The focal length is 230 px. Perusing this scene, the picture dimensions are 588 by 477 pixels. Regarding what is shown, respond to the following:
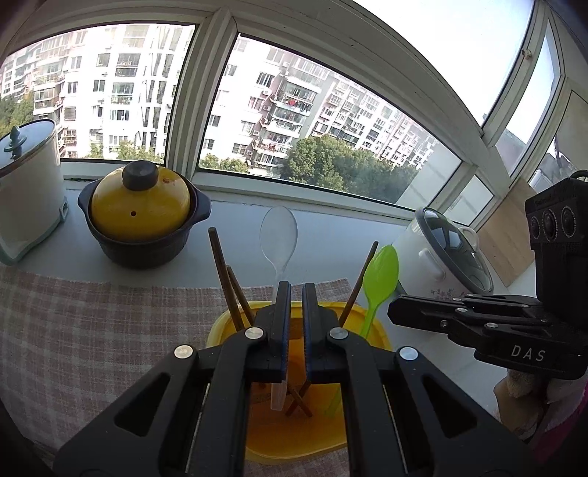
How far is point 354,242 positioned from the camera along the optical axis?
0.51 meters

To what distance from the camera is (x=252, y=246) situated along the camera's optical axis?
0.38m

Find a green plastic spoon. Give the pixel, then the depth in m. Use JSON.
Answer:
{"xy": [380, 279], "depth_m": 0.135}

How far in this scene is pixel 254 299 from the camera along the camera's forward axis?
0.31 m

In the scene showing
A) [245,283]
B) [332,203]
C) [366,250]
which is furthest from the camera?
[332,203]

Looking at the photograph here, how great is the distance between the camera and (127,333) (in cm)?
19.1

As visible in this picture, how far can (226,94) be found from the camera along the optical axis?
1.100 ft

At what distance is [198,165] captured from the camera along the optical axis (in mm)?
423

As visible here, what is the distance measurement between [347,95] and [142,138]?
41.8 centimetres

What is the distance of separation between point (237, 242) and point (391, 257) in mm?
285

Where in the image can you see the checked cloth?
(92, 330)

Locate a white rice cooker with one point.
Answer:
(448, 253)

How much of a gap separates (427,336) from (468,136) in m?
0.57

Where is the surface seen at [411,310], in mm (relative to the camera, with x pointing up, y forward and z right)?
(-49, 121, 72)

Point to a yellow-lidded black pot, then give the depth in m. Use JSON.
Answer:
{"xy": [140, 217], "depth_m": 0.213}

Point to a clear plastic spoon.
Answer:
(278, 238)

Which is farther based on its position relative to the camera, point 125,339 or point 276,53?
point 276,53

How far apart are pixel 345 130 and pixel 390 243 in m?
0.32

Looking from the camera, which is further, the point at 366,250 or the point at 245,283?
the point at 366,250

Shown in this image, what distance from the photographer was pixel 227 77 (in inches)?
12.27

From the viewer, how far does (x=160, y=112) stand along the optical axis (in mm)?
314

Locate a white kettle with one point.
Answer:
[26, 194]

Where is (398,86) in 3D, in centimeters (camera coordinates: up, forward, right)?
(28.4, 34.1, 20.1)
